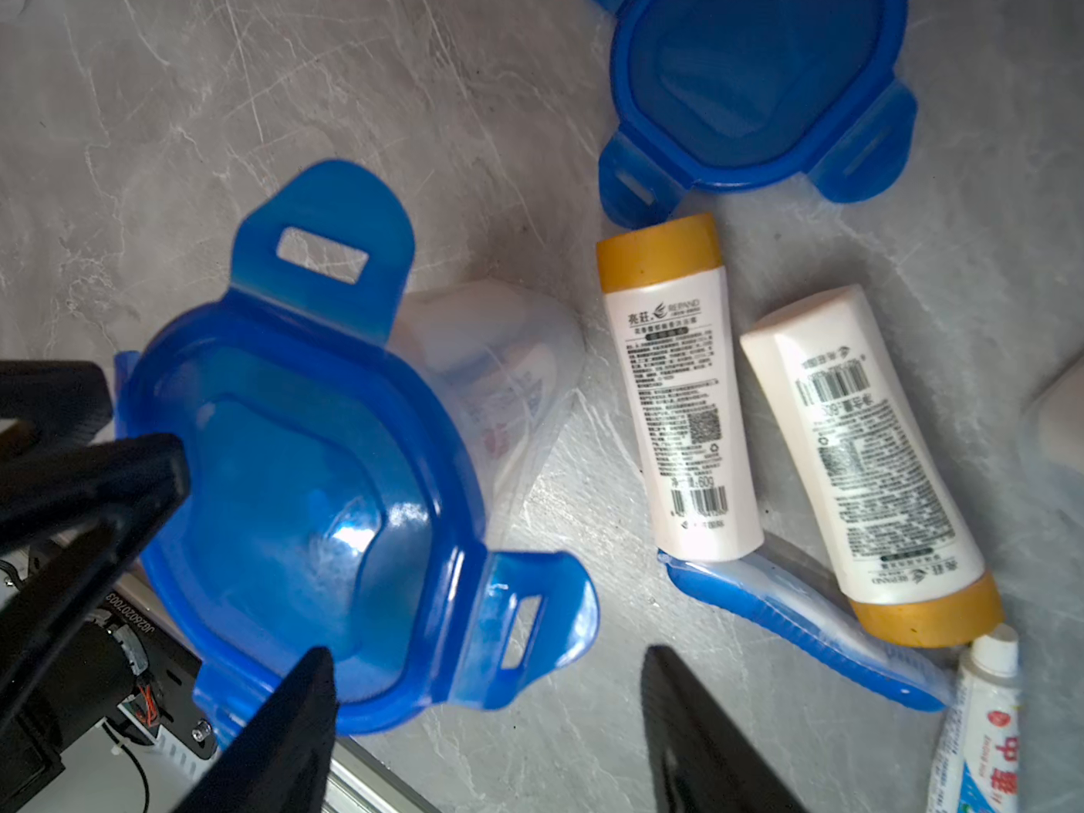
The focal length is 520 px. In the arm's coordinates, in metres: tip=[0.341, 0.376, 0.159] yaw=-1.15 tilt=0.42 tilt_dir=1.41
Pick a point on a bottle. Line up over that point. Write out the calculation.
Bottle: pixel (913, 575)
Going straight down, the gripper lands at: (491, 674)
Offset right in the picture: about 0.106 m
Offset up in the picture: about -0.029 m (measured in the arm's xy plane; from this camera angle, the point appears above the landing spot)
Picture right, in the arm's axes = (cos(yaw), sin(yaw)) = (cos(-1.15), sin(-1.15)) = (0.408, -0.913)
Picture up, in the arm's axes = (-sin(yaw), cos(yaw)) = (0.913, 0.408)
Move = offset right * picture right + offset up * picture up = 0.106 * (0.408, -0.913) + (-0.029) * (0.913, 0.408) = (0.017, -0.109) m
Goal = tip + move = (0.341, 0.376) + (0.017, -0.109) = (0.358, 0.267) m
Length of the move = sqrt(0.017^2 + (-0.109)^2) = 0.110 m
Already lined up (within 0.02 m)? 0.110 >= 0.02, so no
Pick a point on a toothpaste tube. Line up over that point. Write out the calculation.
Toothpaste tube: pixel (975, 770)
Going straight down, the gripper lands at: (491, 674)
Offset right in the picture: about 0.141 m
Offset up in the picture: about -0.104 m
Picture right, in the arm's axes = (cos(yaw), sin(yaw)) = (cos(-1.15), sin(-1.15)) = (0.408, -0.913)
Picture up, in the arm's axes = (-sin(yaw), cos(yaw)) = (0.913, 0.408)
Move = offset right * picture right + offset up * picture up = 0.141 * (0.408, -0.913) + (-0.104) * (0.913, 0.408) = (-0.037, -0.171) m
Goal = tip + move = (0.341, 0.376) + (-0.037, -0.171) = (0.304, 0.205) m
Length of the move = sqrt((-0.037)^2 + (-0.171)^2) = 0.175 m
Already lined up (within 0.02 m)? 0.175 >= 0.02, so no
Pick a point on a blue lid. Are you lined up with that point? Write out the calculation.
Blue lid: pixel (759, 92)
Going straight down, the gripper lands at: (491, 674)
Offset right in the picture: about 0.045 m
Offset up in the picture: about 0.117 m
Picture right, in the arm's axes = (cos(yaw), sin(yaw)) = (cos(-1.15), sin(-1.15)) = (0.408, -0.913)
Picture up, in the arm's axes = (-sin(yaw), cos(yaw)) = (0.913, 0.408)
Move = offset right * picture right + offset up * picture up = 0.045 * (0.408, -0.913) + 0.117 * (0.913, 0.408) = (0.125, 0.007) m
Goal = tip + move = (0.341, 0.376) + (0.125, 0.007) = (0.466, 0.383) m
Length of the move = sqrt(0.125^2 + 0.007^2) = 0.125 m
Lined up (within 0.02 m)? 0.125 >= 0.02, so no
